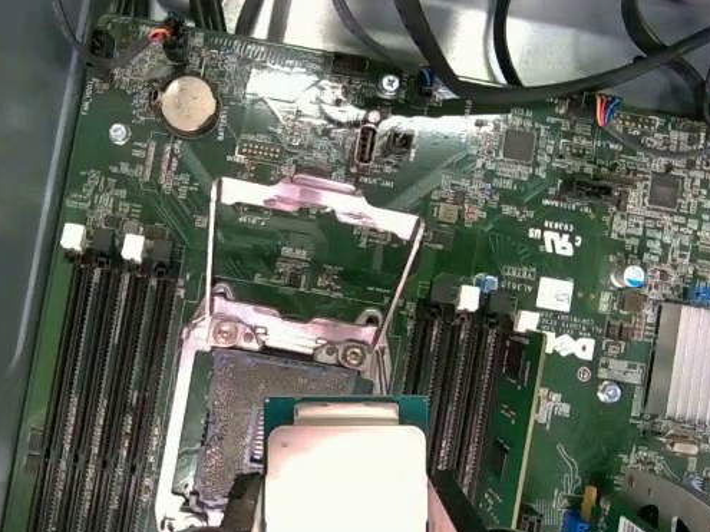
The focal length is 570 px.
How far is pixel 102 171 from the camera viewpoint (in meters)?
0.201

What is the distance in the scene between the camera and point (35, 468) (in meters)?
0.196

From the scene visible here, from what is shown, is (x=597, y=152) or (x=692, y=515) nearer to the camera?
(x=692, y=515)

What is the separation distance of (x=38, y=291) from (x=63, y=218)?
0.028 meters

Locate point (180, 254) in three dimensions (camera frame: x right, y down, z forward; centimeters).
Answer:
(-6.4, -0.4, 20.4)

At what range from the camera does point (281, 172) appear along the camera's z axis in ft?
0.684

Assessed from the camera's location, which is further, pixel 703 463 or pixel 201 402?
pixel 703 463

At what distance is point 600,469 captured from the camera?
0.720 ft

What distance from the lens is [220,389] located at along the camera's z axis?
7.92 inches

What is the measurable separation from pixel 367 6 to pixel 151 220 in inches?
4.73

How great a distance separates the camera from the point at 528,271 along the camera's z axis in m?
0.218

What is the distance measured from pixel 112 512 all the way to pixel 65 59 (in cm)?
16.2

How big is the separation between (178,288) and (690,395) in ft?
0.620

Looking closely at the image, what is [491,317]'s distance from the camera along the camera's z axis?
201 millimetres

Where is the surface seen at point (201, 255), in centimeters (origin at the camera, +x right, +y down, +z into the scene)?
(-5.6, -0.4, 20.5)

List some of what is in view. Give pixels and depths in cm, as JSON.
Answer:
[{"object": "motherboard", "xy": [472, 181], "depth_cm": 21.6}, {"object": "cpu", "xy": [346, 473], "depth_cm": 15.1}, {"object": "open socket", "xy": [215, 403], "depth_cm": 20.1}]

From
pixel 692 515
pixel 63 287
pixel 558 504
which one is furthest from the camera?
pixel 558 504

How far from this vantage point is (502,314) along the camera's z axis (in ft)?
0.662
